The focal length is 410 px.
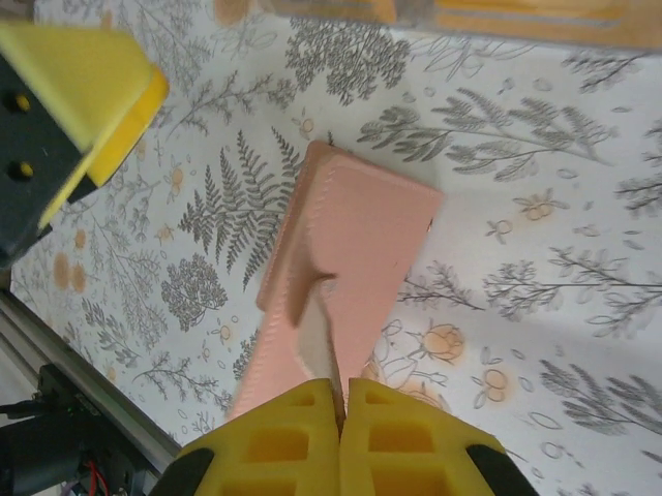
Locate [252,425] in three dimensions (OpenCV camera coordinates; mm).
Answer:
(-14, 31, 71)

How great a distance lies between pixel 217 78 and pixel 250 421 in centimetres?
25.7

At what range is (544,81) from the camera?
158mm

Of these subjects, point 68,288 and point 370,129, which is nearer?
point 370,129

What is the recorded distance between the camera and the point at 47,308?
44.3 centimetres

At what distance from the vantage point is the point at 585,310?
0.151m

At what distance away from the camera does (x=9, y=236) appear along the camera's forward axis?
10.8 cm

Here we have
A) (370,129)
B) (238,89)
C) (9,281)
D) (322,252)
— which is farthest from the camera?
(9,281)

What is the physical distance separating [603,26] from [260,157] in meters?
0.179

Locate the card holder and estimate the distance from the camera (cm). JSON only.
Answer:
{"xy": [352, 238], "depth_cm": 15.3}

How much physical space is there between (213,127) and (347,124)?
0.111 m

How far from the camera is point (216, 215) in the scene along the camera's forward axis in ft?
0.899

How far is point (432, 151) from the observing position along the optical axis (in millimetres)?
186

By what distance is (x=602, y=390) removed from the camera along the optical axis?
148 millimetres

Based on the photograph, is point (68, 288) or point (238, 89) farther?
point (68, 288)

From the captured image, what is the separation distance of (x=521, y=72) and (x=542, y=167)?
4.0cm

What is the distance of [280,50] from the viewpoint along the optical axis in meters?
0.240

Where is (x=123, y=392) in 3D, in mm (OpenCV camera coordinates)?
(-183, 125, 347)
